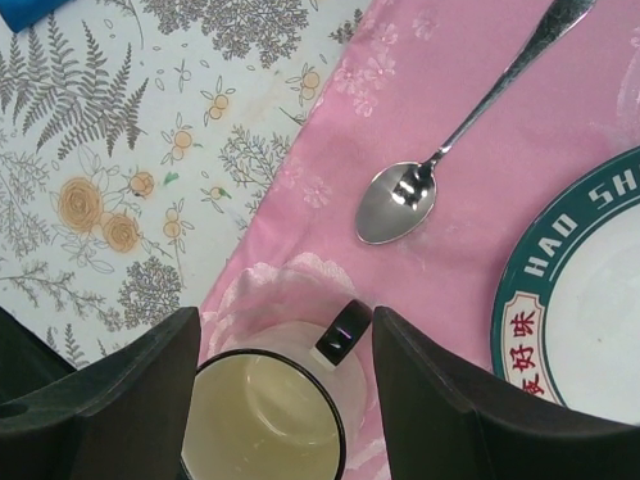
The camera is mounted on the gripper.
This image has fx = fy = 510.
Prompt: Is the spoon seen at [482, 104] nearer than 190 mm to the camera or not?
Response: no

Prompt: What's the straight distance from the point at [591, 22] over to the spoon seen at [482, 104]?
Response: Around 63 mm.

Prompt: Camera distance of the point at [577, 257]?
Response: It's about 265 mm away.

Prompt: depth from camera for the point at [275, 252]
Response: The point at [275, 252] sits about 308 mm away.

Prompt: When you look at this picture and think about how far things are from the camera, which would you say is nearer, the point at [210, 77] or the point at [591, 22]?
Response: The point at [591, 22] is closer.

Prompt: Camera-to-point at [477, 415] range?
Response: It's roughly 72 mm from the lens.

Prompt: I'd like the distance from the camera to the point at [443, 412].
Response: Depth: 81 mm.

